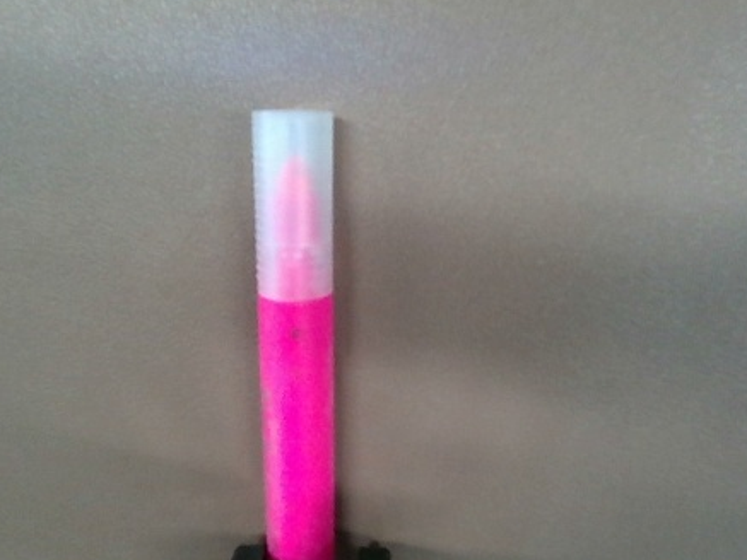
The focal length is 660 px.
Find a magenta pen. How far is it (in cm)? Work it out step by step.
Pixel: (293, 140)
Opposite edges: (262, 399), (332, 399)
Size in the image = 332 - 262 = 70 px
True size ≈ 1.4 cm
Depth = focal length · true size / size in the image = 660 · 1.4 / 70 = 13.2 cm
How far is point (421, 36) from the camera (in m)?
0.123
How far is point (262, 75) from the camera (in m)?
0.128
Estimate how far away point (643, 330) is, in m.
0.136
